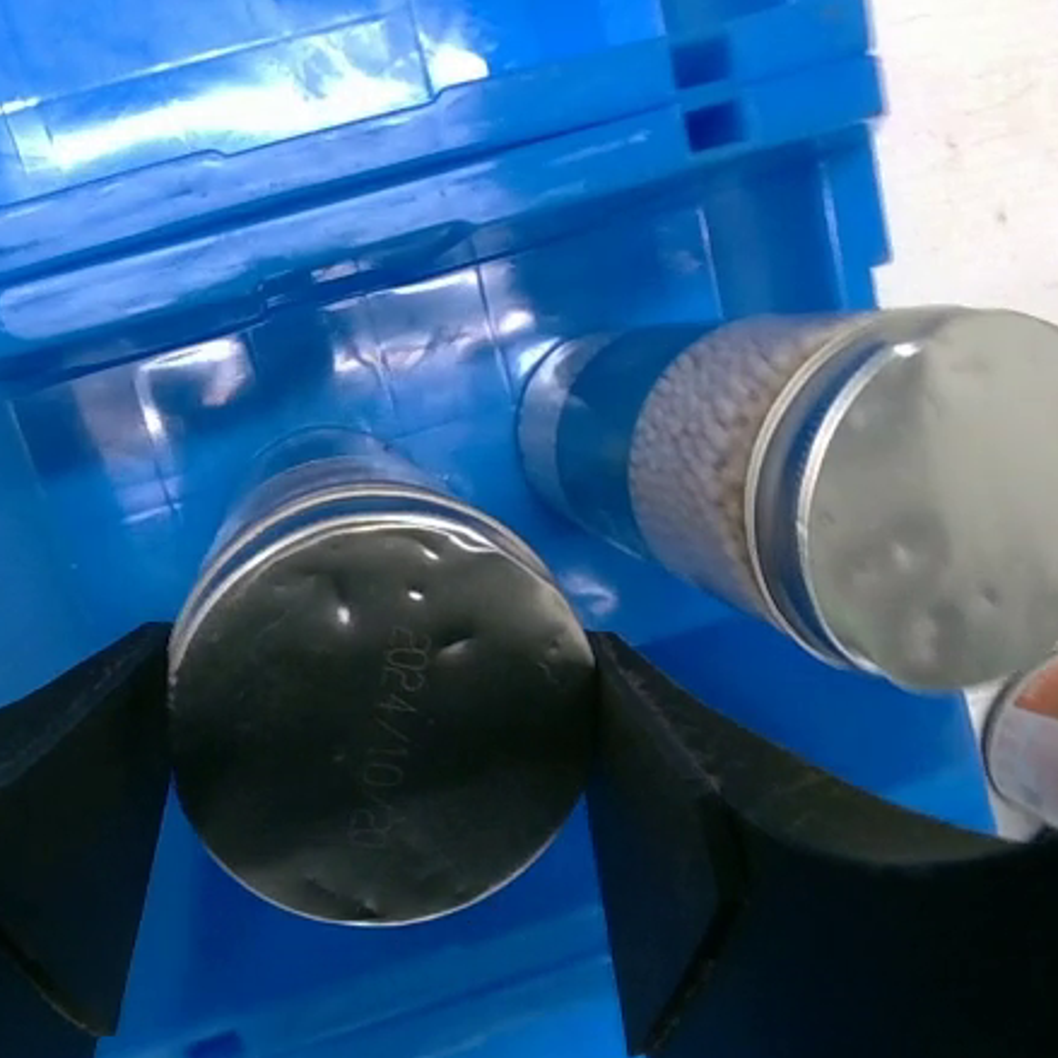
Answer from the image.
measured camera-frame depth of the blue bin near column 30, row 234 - 15.1 cm
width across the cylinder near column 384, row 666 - 5.9 cm
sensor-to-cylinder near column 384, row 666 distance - 12.3 cm
